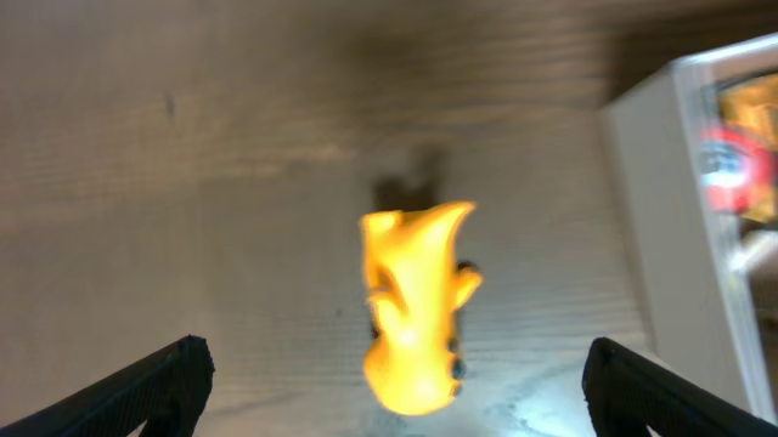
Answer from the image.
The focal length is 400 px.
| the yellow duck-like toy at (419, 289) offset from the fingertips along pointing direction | 12.7 cm |
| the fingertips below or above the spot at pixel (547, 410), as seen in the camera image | above |
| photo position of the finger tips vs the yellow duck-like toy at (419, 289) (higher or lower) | lower |
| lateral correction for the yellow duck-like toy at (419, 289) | right |
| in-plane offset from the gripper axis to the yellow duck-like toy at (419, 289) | 1.8 cm right, 7.3 cm down |
